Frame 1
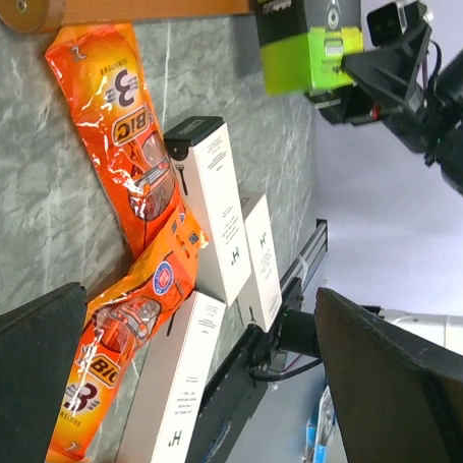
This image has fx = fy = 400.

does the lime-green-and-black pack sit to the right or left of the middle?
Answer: Right.
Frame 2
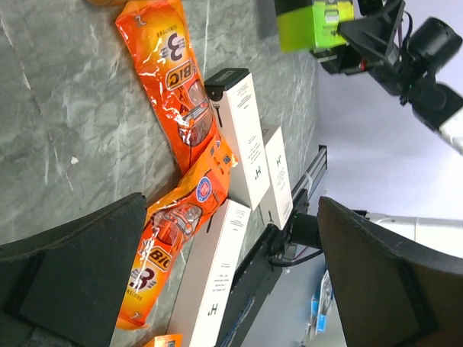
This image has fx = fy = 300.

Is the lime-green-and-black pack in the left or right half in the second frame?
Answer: Right.
